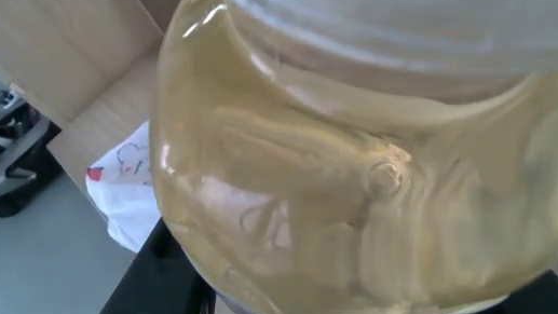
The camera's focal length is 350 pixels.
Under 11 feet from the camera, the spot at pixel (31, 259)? yes
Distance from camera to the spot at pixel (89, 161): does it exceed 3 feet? no
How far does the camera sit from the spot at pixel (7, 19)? about 2.0 feet
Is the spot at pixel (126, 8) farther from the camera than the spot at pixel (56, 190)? no
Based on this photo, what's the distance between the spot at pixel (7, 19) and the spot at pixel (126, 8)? about 0.6 feet
